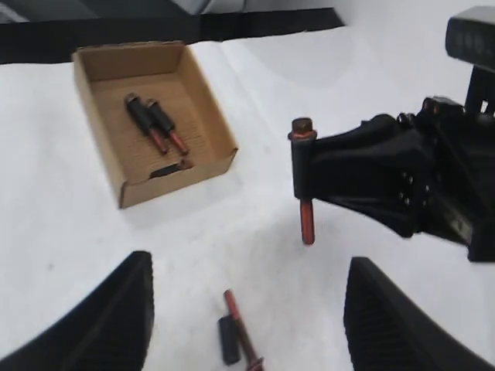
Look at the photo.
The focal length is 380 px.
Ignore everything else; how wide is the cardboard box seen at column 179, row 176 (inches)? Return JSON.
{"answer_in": 5.4}
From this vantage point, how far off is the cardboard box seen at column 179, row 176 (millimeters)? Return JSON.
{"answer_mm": 404}
